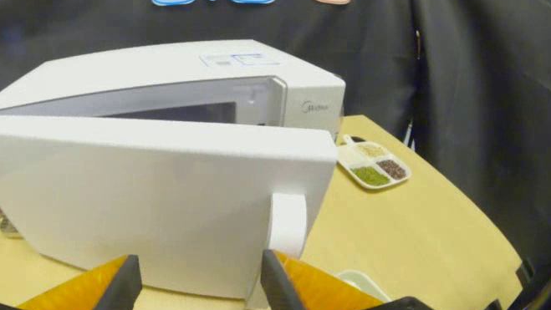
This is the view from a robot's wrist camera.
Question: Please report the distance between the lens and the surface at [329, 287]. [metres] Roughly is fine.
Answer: 0.11 meters

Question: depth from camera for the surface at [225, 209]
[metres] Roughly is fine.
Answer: 0.18 meters

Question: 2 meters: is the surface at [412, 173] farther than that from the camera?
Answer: no

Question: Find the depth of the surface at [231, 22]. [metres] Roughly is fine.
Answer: 0.69 meters

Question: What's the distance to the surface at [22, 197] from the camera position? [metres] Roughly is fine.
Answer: 0.17 meters

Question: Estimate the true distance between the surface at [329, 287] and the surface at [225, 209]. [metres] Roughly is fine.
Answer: 0.10 meters

